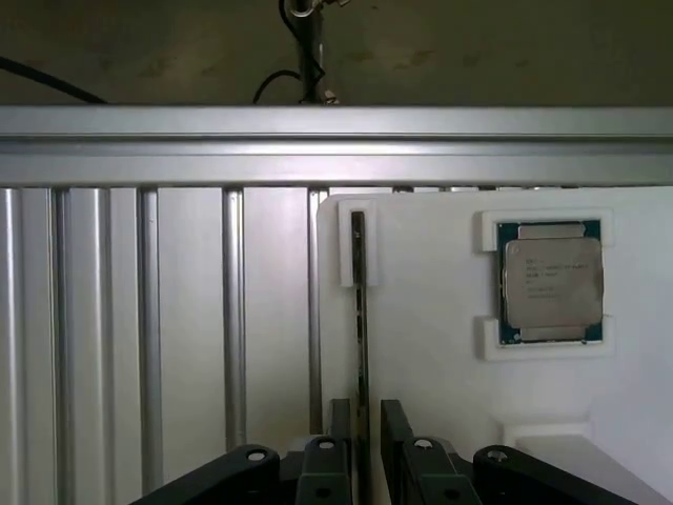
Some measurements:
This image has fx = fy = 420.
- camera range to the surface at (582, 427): 0.184 m
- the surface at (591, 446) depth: 0.170 m
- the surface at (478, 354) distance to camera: 0.186 m
